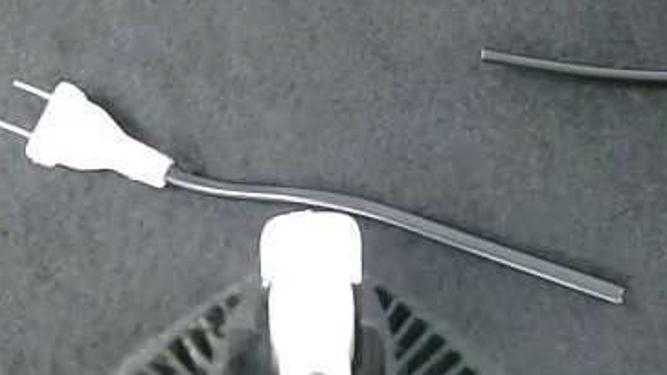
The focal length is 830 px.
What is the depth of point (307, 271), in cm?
12.9
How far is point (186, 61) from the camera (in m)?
0.24
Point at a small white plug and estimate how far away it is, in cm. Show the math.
Pixel: (76, 136)
Edges: (65, 167), (105, 112)
Apparent size = sqrt((105 - 65)**2 + (167 - 112)**2) = 68 px
Real size ~ 2.0 cm
Depth = focal length * real size / apparent size = 830 * 2.0 / 68 = 24.4 cm
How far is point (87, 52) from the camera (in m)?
0.25
